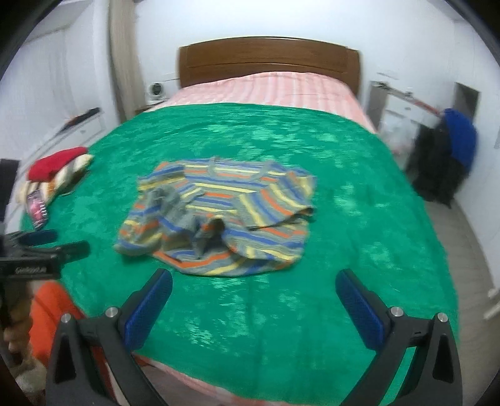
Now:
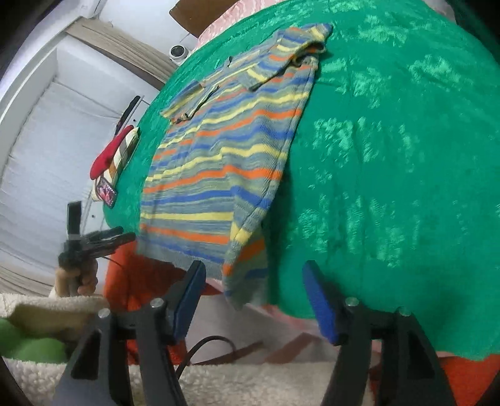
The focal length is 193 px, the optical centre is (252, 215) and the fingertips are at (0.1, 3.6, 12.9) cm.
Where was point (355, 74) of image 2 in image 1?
[326, 248]
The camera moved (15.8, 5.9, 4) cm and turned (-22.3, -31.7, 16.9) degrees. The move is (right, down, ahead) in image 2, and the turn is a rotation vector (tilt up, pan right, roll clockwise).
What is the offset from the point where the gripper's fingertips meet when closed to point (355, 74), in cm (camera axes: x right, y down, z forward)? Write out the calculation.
Match in image 1: (326, 248)
Lens distortion: too large to triangulate
Depth by eye: about 14.8 cm
Right of the camera: about 11.5 cm
Down from the camera: about -15.7 cm
Offset = (right, down, depth) - fingertips = (11.5, -15.7, 14.8) - (0.1, 3.6, 12.9) = (11.4, -19.3, 1.9) cm
Between the fingers? no
